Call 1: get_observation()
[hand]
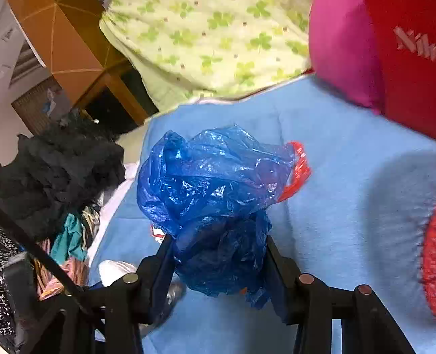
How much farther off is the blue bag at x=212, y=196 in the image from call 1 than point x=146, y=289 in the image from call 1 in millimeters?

34

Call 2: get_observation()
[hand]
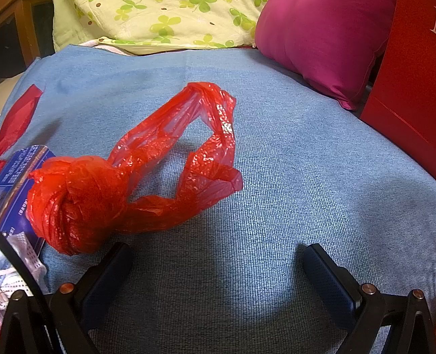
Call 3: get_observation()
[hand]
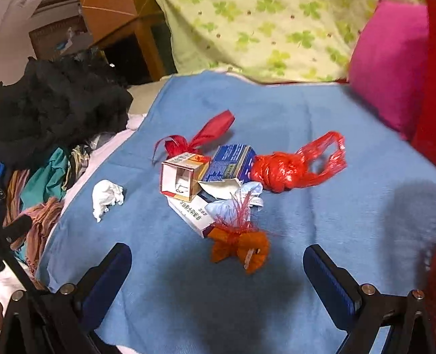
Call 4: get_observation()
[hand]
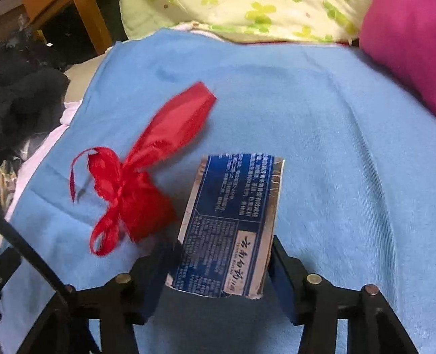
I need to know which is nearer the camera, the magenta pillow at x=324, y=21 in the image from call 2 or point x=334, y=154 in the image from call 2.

point x=334, y=154 in the image from call 2

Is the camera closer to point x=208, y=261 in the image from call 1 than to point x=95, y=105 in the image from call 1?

yes

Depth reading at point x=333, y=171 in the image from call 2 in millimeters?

150

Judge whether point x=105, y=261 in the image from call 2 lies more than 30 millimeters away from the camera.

yes

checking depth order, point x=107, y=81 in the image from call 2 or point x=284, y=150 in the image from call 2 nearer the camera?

point x=284, y=150 in the image from call 2

